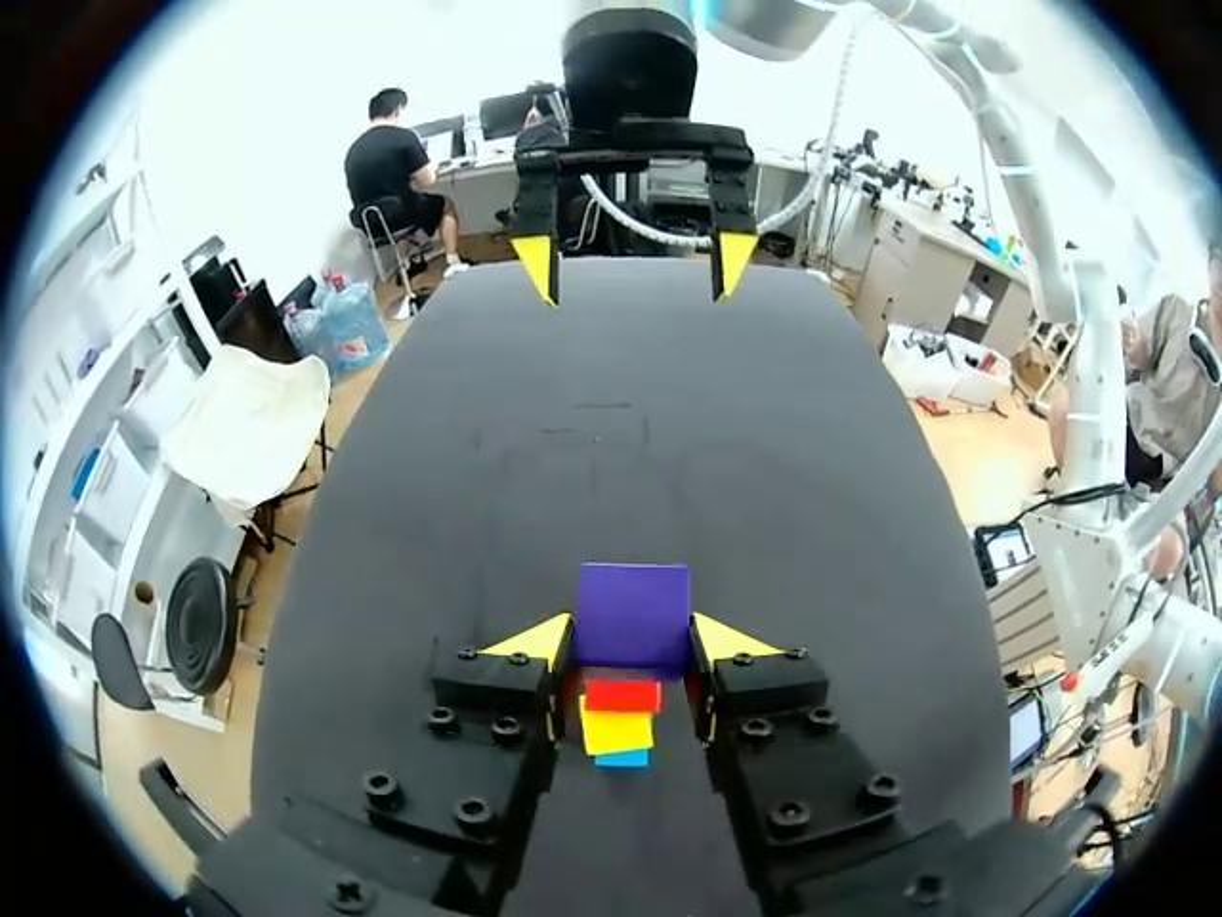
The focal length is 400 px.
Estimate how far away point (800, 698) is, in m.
0.066
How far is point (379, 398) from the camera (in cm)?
41.8
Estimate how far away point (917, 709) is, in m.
0.215
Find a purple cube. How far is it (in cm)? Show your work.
Location: (634, 606)
Edge pixels: (575, 615), (688, 619)
Apparent span = √((688 − 575)² + (619 − 615)²) = 113 px
True span ≈ 3.0 cm
Distance = focal length × true span ÷ apparent span = 400 × 3.0 ÷ 113 = 10.6 cm
